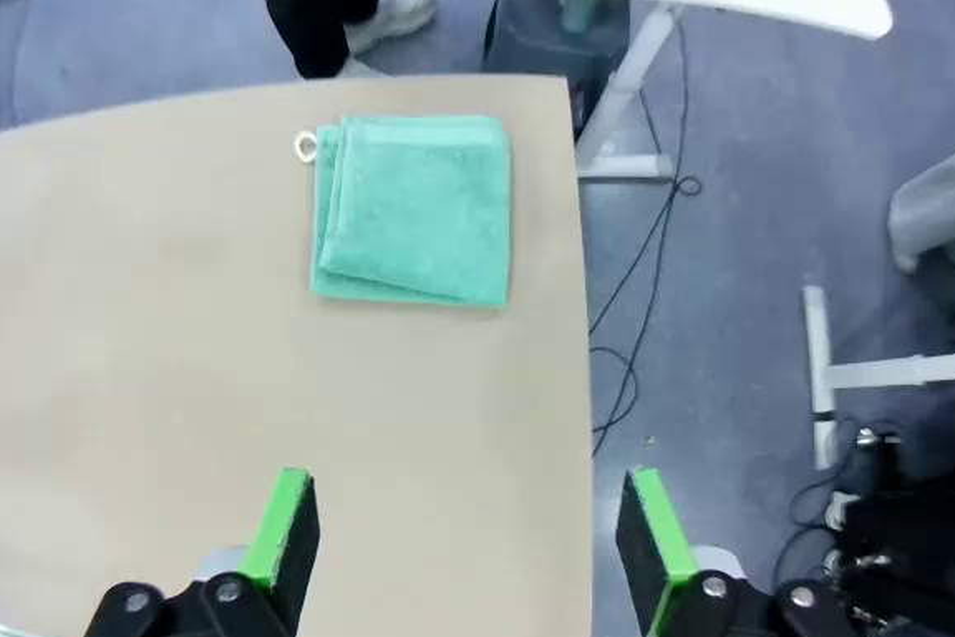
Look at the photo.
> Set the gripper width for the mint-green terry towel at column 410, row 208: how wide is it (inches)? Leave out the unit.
7.2
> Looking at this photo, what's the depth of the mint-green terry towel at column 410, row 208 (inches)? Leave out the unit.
21.1
